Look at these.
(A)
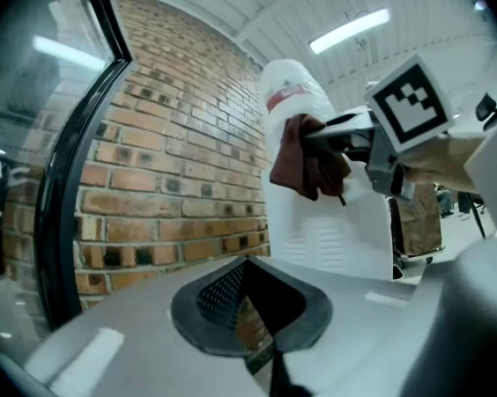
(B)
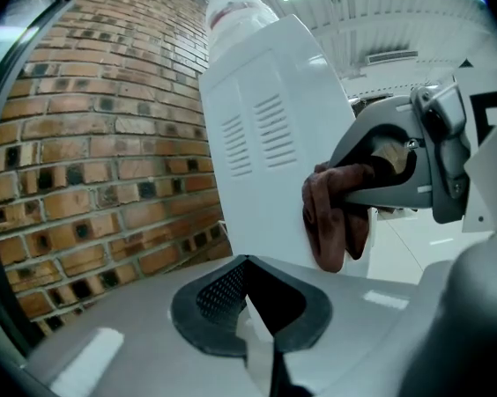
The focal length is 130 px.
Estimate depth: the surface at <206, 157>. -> 46.4 centimetres
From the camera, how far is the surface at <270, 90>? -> 18.6 centimetres
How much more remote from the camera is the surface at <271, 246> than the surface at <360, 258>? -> 8.8 centimetres
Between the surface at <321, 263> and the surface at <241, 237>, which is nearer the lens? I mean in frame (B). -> the surface at <321, 263>
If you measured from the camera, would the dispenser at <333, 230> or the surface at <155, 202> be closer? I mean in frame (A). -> the dispenser at <333, 230>
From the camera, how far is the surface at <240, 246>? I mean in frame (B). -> 29.6 centimetres
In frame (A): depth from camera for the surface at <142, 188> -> 27.8 centimetres
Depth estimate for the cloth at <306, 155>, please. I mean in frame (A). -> 18.9 centimetres
